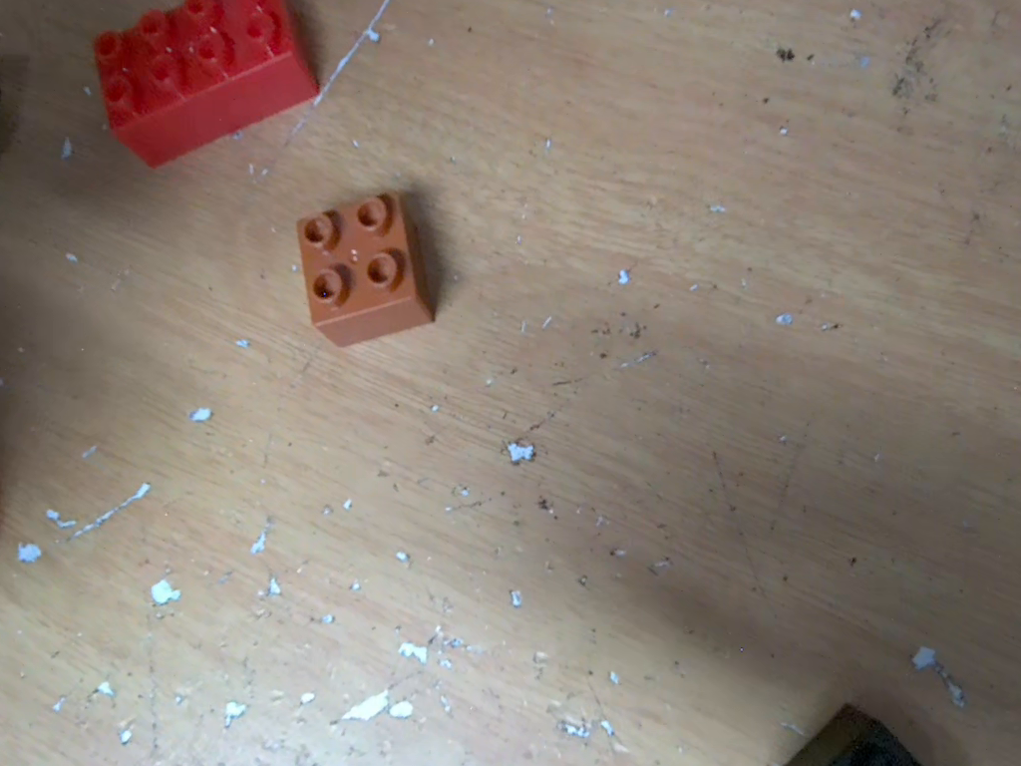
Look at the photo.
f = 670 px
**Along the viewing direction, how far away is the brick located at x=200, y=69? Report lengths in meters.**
Approximately 0.210 m.

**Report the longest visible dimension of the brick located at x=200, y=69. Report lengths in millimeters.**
I'd say 63 mm.

